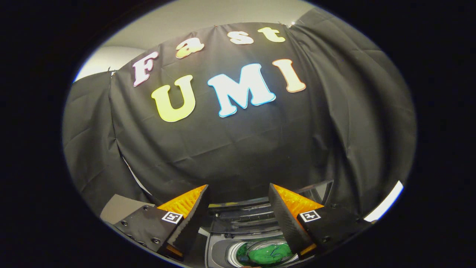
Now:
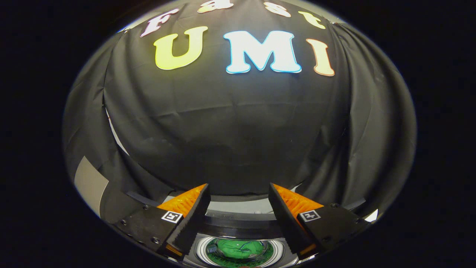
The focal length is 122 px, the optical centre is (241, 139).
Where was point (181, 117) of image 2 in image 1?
[194, 159]
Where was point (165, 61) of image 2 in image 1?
[168, 114]
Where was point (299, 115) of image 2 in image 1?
[288, 134]
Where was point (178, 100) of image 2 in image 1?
[188, 145]
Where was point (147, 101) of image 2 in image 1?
[161, 149]
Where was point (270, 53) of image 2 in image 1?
[248, 90]
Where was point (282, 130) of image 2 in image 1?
[278, 150]
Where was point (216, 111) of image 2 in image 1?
[221, 149]
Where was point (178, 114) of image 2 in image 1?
[191, 158]
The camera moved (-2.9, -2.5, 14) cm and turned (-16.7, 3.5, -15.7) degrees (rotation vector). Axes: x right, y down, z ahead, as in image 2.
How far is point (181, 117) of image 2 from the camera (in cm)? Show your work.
Same point in image 1: (194, 159)
Lens distortion: too large to triangulate
Depth by eye: about 59.5 cm
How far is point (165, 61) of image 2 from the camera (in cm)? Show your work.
Same point in image 1: (168, 114)
Lens distortion: too large to triangulate
Depth by eye: about 42.0 cm
